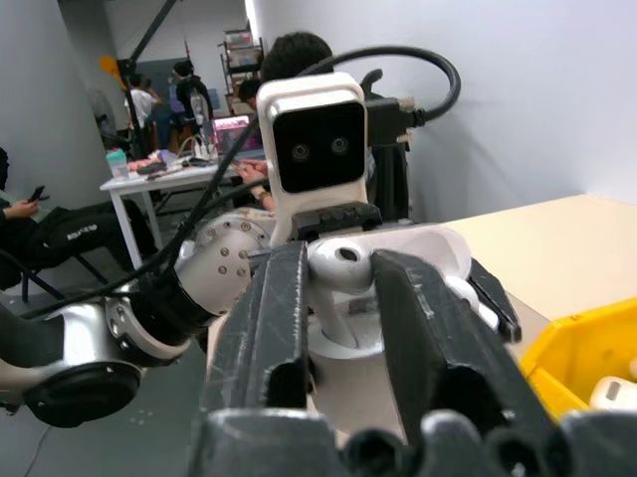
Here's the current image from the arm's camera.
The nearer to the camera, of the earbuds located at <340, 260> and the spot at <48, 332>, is the earbuds located at <340, 260>.
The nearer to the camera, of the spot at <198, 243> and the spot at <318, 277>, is the spot at <318, 277>.
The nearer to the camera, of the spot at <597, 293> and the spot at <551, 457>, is the spot at <551, 457>.
